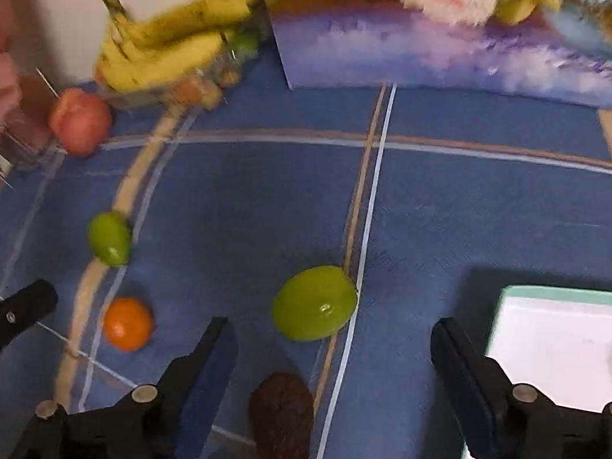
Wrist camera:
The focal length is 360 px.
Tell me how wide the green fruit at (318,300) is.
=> about 4.9 cm
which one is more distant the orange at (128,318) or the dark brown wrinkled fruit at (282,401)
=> the orange
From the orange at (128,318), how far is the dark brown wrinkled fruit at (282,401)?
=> about 12.7 cm
